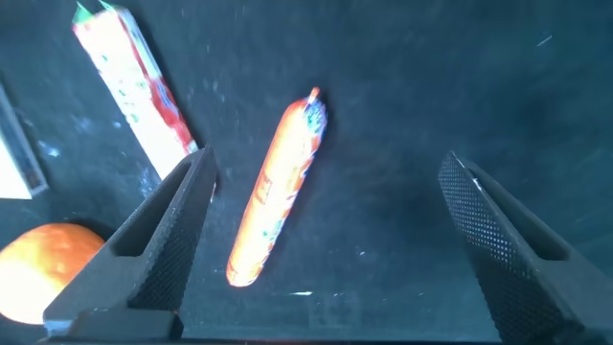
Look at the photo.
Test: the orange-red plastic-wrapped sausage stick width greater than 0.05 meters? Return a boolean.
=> false
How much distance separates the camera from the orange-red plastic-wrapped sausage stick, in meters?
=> 0.188 meters
